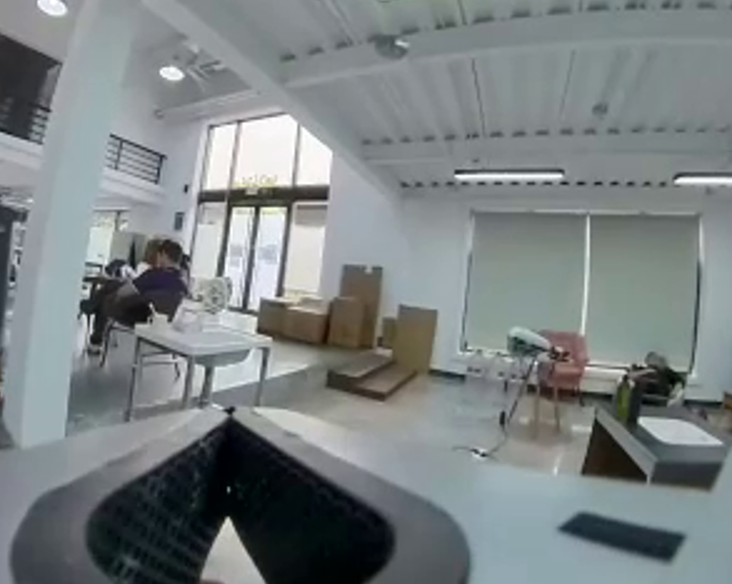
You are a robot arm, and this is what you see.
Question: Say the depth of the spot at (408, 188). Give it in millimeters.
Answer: 5752 millimeters

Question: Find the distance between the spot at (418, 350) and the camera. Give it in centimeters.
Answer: 570.1 centimeters

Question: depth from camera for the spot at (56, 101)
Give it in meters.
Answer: 1.120 meters

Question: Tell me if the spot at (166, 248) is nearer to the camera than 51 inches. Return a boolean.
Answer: False

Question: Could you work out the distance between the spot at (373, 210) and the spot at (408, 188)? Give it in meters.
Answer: 0.624 meters

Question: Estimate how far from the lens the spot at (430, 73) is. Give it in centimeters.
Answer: 275.8 centimeters

